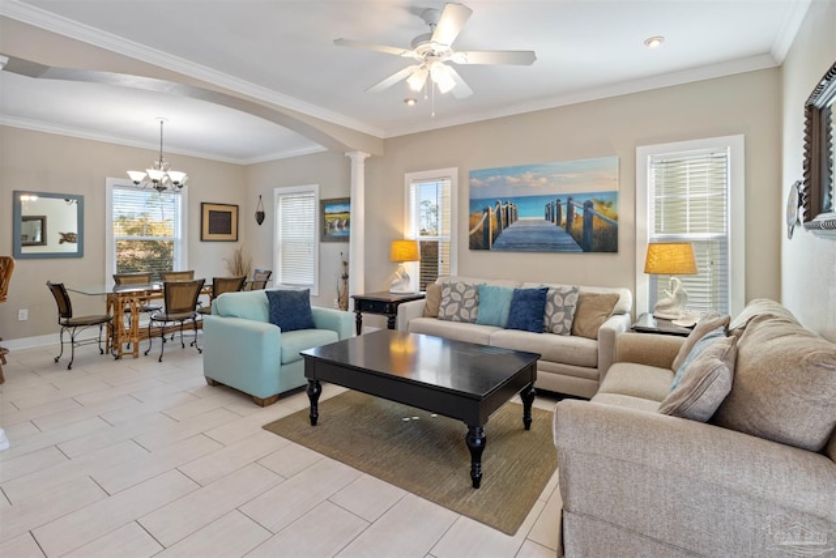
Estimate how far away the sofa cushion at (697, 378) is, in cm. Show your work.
Endpoints: (725, 335), (685, 418)
Physical size ~ 32.5 cm
Size in pixels = sqrt((725 - 685)**2 + (418 - 335)**2) = 92 px
Focal length ~ 420 px
Distance from the camera = focal length * physical size / size in pixels = 420 * 32.5 / 92 = 148.4 cm
